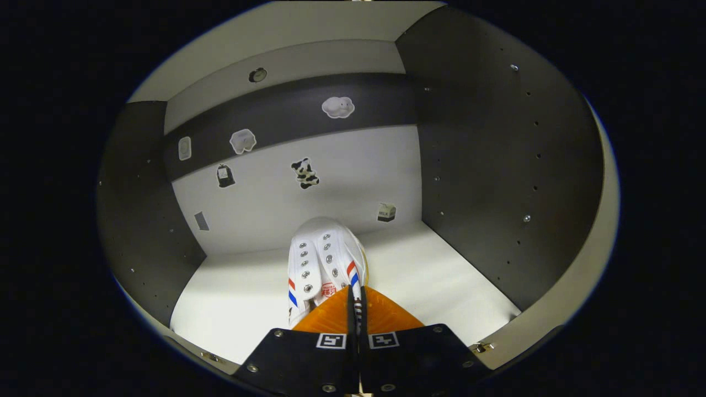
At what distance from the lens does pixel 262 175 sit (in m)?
0.262

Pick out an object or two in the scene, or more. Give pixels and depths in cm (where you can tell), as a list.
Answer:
- shoe cabinet (480, 165): 15.8 cm
- white shoe (322, 259)

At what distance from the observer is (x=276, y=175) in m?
0.268

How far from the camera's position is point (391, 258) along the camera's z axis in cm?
26.2

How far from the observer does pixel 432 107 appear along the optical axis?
20.6 centimetres

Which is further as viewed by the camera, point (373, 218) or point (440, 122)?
point (373, 218)

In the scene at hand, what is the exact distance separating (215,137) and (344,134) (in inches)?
9.03

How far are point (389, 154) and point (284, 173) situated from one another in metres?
0.182

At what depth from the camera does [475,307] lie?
132mm

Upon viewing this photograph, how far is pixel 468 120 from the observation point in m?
0.149

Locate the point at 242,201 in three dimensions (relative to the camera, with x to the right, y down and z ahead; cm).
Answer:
(-20.0, -0.3, 27.1)

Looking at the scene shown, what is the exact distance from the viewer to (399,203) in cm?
33.2

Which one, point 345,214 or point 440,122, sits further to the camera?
point 345,214

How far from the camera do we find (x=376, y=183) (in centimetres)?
30.9

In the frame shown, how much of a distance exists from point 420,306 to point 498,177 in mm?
183

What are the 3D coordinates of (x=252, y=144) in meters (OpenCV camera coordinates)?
(-0.165, -0.107, 0.239)

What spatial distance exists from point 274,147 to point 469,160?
280 millimetres
